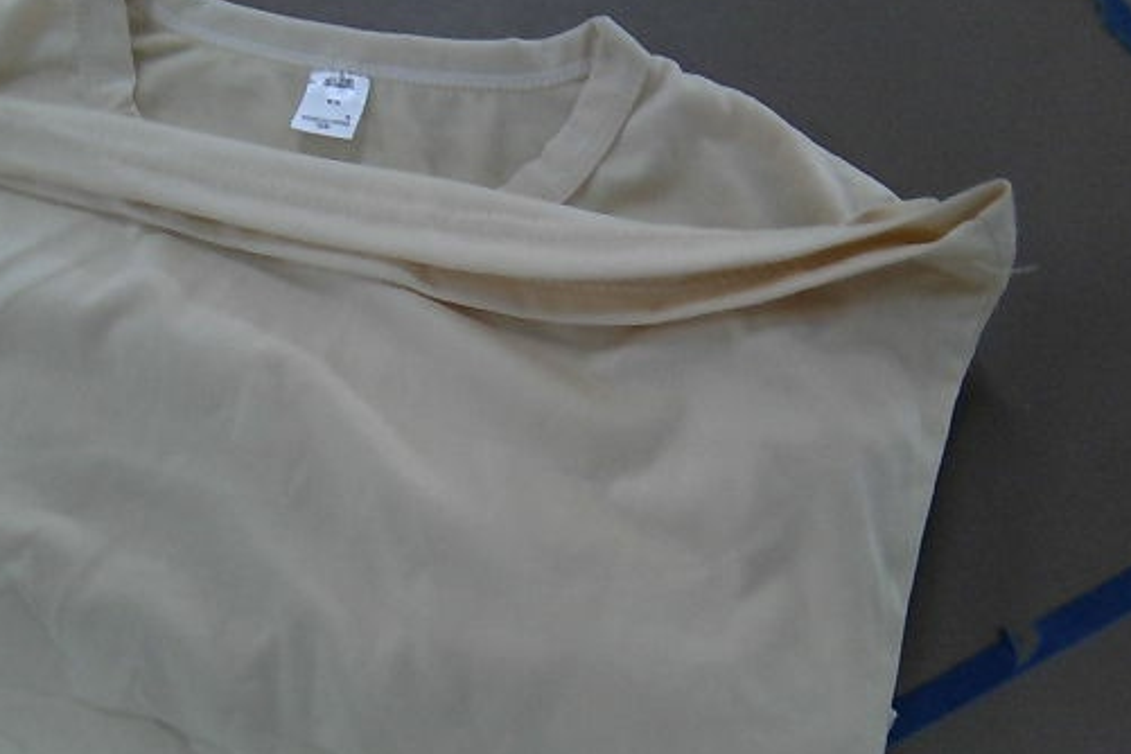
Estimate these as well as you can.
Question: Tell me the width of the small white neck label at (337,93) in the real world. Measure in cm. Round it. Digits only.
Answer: 2

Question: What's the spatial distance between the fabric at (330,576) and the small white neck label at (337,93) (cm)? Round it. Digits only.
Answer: 16

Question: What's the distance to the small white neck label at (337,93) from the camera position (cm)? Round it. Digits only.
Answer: 34

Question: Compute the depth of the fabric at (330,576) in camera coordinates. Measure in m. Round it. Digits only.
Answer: 0.31

